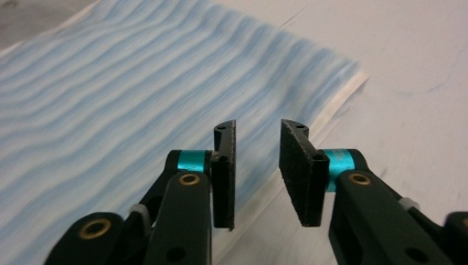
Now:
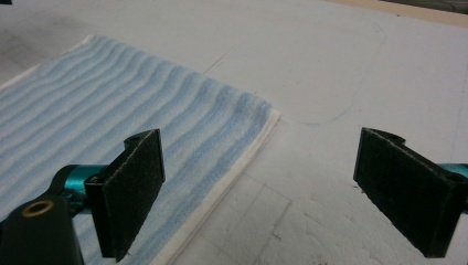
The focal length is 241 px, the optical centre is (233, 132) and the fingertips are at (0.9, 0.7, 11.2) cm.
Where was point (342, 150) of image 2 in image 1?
[440, 124]
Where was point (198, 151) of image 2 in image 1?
[275, 111]
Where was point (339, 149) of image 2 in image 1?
[436, 123]
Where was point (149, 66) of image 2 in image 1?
[215, 16]
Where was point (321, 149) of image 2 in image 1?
[416, 120]
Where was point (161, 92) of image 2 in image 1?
[230, 43]
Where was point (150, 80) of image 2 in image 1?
[217, 30]
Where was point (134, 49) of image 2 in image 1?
out of view
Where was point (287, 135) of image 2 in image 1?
[376, 101]
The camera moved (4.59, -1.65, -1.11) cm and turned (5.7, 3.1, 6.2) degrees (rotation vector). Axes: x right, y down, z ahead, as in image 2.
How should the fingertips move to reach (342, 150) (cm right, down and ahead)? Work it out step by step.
Match in image 1: (440, 124)
Lens distortion: small
With the camera's turn undone = (440, 124) rotated by (-5.7, -3.1, -6.2) degrees = (417, 127)
Parallax in x = 417 − 342 = 75 px
Pixels from centre = 417 − 233 = 184 px
Depth = (focal length × move right − pixels from centre × move ahead) / parallax = (241 × 4.59 − 184 × (-1.11)) / 75 = (1106.19 − (-204.24)) / 75 = 1310.43 / 75 = 17.5 cm
Right of the camera = (x − centre x) × depth / focal length = (342 − 233) × 17.5 / 241 = 7.9 cm
Down from the camera = (y − centre y) × depth / focal length = (150 − 132) × 17.5 / 241 = 1.3 cm
Offset = (right, down, depth) − fingertips = (7.9, 1.3, 17.5) − (0.9, 0.7, 11.2) = (7.0, 0.6, 6.3) cm
Would closing now pinch that exact spot? no
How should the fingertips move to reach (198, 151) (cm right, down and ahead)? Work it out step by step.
Match in image 1: (275, 111)
Lens distortion: small
With the camera's turn undone = (275, 111) rotated by (-5.7, -3.1, -6.2) degrees = (260, 131)
Parallax in x = 260 − 198 = 62 px
Pixels from centre = 260 − 233 = 27 px
Depth = (focal length × move right − pixels from centre × move ahead) / parallax = (241 × 4.59 − 27 × (-1.11)) / 62 = (1106.19 − (-29.97)) / 62 = 1136.16 / 62 = 18.3 cm
Right of the camera = (x − centre x) × depth / focal length = (198 − 233) × 18.3 / 241 = -2.7 cm
Down from the camera = (y − centre y) × depth / focal length = (151 − 132) × 18.3 / 241 = 1.4 cm
Offset = (right, down, depth) − fingertips = (-2.7, 1.4, 18.3) − (0.9, 0.7, 11.2) = (-3.6, 0.7, 7.1) cm
Would closing now pinch that exact spot? no
